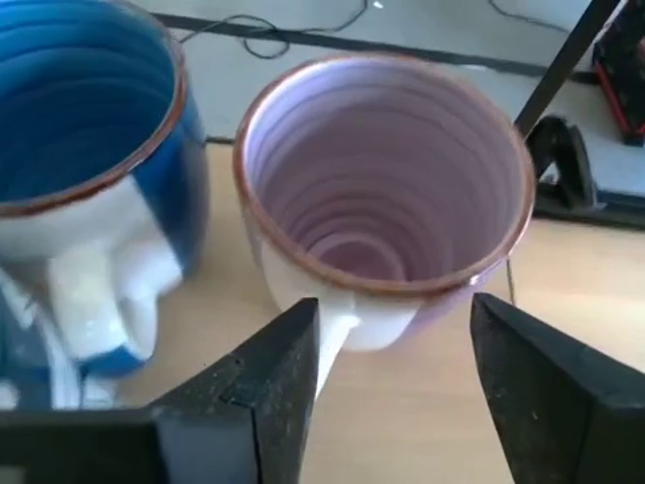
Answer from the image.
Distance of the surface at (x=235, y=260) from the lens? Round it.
9 inches
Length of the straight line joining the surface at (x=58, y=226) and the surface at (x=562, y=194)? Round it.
11 inches
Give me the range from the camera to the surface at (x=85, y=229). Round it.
5 inches
